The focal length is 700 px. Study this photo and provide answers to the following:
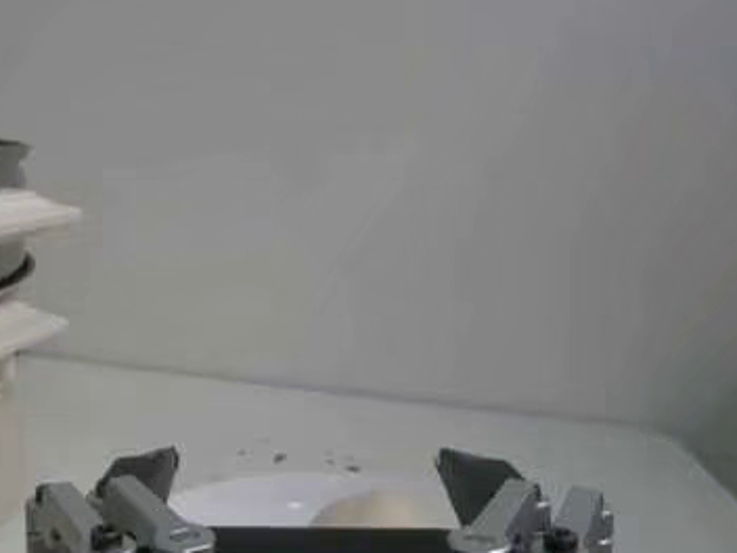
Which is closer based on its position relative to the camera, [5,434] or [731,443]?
[5,434]

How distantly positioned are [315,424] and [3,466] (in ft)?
0.88

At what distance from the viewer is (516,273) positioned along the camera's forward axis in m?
0.62

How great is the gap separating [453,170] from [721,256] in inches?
8.94

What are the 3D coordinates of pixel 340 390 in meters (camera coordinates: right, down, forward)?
(-0.028, 0.108, 0.654)

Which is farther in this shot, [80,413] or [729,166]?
[729,166]

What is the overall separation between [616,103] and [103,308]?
19.31 inches

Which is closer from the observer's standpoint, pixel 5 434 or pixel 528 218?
pixel 5 434

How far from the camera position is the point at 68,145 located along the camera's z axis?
2.075ft

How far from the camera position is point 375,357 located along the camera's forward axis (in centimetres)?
64.4

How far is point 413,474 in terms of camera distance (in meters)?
0.51

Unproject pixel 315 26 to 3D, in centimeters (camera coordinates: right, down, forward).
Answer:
(-4.8, -21.4, 60.1)

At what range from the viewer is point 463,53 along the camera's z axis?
1.939 feet

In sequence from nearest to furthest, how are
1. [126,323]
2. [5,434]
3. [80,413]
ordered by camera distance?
[5,434]
[80,413]
[126,323]

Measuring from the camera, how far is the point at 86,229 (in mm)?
642

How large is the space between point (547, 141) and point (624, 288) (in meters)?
0.14

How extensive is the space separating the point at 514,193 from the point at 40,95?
44.2cm

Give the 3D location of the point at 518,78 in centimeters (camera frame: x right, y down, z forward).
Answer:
(11.9, -16.0, 59.1)

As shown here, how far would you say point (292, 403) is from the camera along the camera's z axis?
0.62m

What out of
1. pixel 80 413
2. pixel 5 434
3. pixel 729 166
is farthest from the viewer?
pixel 729 166

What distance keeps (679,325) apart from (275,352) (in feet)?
1.15

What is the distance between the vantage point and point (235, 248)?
2.086ft

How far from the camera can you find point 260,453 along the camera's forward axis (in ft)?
1.68
